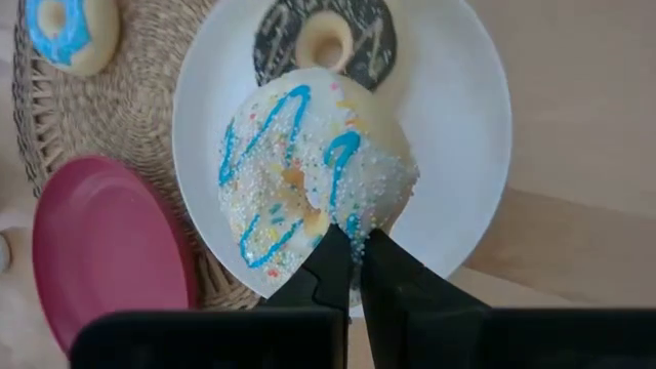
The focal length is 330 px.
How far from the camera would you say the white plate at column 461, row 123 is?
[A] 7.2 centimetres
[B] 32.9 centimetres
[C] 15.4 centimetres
C

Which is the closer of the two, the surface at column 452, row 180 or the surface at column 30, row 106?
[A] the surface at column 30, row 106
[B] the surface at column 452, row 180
B

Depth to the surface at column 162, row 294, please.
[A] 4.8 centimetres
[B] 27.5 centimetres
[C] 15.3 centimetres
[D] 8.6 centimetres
B

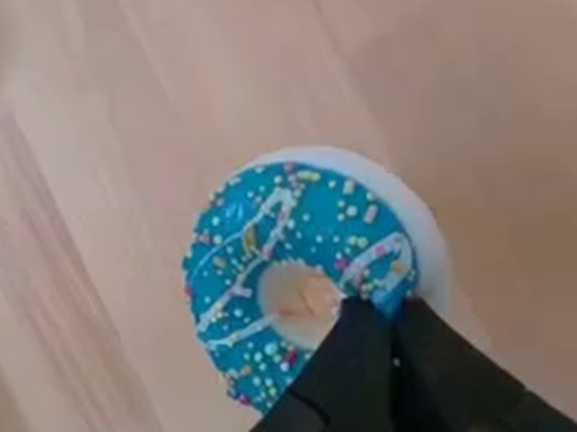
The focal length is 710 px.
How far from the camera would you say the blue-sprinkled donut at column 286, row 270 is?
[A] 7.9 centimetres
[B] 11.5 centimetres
B

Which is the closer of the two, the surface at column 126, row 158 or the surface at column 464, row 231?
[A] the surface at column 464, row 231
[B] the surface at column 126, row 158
A

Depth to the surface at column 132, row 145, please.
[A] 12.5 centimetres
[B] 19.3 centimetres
B

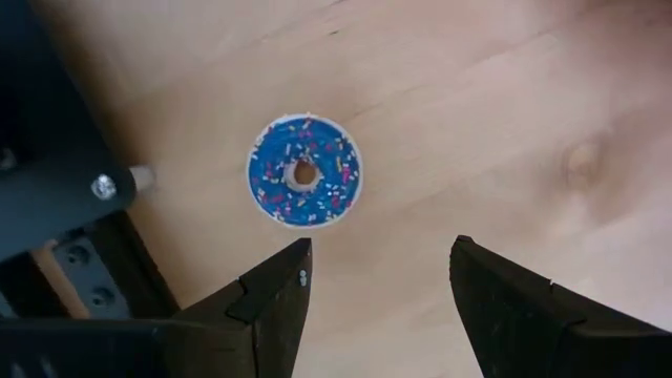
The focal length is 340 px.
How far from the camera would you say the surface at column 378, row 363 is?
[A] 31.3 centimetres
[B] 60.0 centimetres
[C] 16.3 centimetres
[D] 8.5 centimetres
C

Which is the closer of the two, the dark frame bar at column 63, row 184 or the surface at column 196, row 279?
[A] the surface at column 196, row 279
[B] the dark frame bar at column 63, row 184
B

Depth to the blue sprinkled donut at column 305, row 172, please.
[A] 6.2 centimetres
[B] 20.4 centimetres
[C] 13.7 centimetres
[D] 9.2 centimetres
C

